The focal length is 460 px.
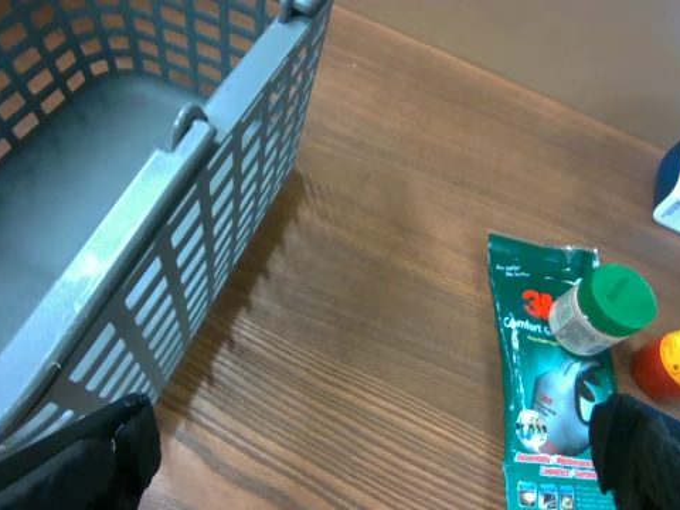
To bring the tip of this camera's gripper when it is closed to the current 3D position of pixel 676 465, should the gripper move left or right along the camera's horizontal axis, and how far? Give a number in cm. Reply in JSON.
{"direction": "right", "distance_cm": 4.6}

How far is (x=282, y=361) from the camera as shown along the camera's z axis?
0.424m

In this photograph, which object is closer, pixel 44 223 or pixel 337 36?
pixel 44 223

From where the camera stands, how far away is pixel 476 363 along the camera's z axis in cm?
44.6

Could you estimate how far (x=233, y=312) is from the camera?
44.1 centimetres

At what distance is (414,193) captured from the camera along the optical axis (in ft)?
1.771

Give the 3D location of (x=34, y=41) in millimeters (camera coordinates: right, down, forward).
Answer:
(-276, -194, 442)

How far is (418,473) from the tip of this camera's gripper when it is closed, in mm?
339

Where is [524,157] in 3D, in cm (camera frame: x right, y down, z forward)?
(24.8, -13.0, 59.7)

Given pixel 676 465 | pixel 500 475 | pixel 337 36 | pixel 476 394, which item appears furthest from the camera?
pixel 337 36

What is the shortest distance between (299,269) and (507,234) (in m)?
0.249

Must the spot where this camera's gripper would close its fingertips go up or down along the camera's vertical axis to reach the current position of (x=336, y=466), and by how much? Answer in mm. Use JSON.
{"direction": "down", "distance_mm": 144}

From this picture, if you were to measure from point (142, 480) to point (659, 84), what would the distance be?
73.8 centimetres

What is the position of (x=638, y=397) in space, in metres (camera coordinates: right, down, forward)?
(0.311, 0.149, 0.450)

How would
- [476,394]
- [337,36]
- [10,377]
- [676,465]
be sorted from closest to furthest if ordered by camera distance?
1. [676,465]
2. [10,377]
3. [476,394]
4. [337,36]

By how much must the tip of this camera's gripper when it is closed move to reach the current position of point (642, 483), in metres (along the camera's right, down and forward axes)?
(0.047, 0.008, -0.017)

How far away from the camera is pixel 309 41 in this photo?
300 mm

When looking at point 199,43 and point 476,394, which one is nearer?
point 476,394

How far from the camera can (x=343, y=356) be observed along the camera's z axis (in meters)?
0.433

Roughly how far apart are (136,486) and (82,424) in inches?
0.82

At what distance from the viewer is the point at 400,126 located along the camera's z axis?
1.940 ft

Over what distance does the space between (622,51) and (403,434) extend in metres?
0.563

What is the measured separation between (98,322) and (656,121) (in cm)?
73.9

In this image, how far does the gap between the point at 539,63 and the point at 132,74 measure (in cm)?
53.3

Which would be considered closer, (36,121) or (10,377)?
(10,377)

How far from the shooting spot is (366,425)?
1.330 feet

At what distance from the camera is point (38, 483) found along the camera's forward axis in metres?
0.069
